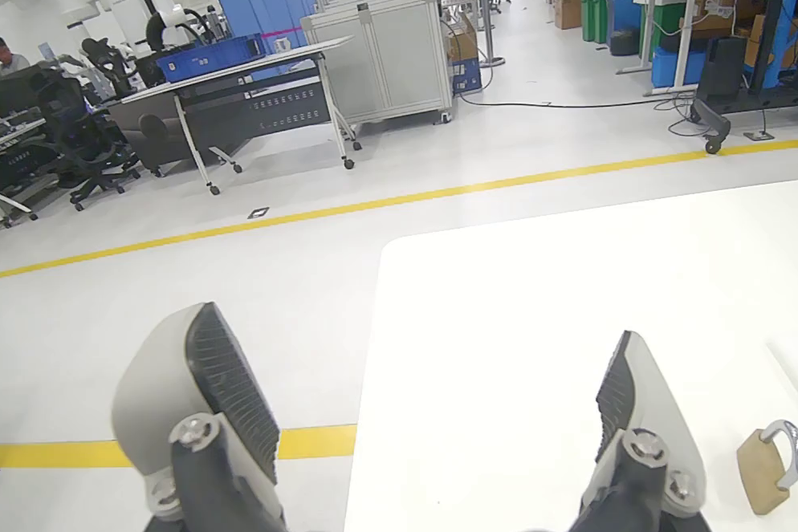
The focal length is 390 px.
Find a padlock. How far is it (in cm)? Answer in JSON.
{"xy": [774, 467], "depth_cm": 22.3}
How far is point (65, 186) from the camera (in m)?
3.506
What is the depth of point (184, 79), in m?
2.299
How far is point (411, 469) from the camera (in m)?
0.297
